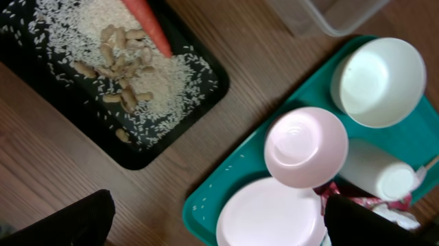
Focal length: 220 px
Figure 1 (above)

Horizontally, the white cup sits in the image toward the right.
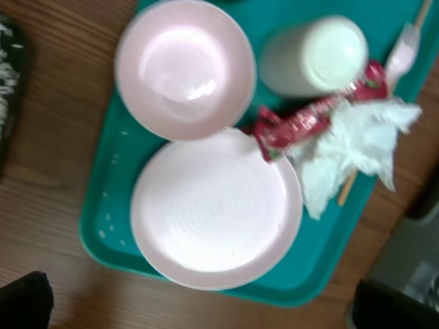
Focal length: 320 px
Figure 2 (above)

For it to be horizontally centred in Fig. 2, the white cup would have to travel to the left.
